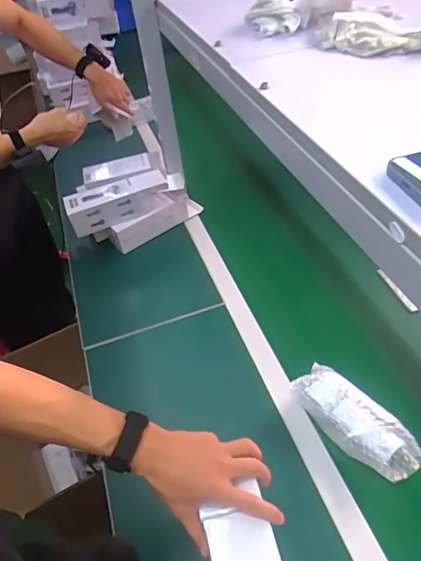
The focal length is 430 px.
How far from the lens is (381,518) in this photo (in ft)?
2.411

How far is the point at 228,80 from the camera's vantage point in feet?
1.910

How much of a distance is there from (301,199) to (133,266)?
42.8cm

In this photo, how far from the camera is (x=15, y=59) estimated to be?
87.96 inches

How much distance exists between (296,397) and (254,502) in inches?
10.82

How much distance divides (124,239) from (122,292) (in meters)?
0.126

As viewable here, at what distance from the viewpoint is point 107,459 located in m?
0.455

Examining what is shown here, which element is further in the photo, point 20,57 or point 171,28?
point 20,57

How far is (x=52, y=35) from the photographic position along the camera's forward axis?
1071 millimetres

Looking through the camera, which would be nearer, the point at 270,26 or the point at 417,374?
the point at 270,26

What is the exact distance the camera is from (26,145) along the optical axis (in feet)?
3.005

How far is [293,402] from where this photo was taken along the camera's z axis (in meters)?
0.724

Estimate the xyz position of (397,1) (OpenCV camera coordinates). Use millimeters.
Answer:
(298, -446, 692)

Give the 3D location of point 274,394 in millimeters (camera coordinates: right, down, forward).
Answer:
(110, 196, 748)

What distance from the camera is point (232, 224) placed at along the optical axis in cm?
143.2

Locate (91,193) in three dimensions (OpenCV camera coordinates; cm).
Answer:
(-27.1, -19.7, 98.1)

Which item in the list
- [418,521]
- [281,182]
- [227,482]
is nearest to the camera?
[227,482]

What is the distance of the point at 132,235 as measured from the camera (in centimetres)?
101.7

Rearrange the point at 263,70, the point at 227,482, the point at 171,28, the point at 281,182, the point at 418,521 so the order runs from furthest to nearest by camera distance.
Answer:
the point at 281,182 → the point at 171,28 → the point at 418,521 → the point at 263,70 → the point at 227,482

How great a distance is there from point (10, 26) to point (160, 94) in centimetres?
47.5

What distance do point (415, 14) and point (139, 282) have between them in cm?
71.2

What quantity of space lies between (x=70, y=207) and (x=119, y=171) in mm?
160

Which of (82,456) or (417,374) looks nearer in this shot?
(417,374)
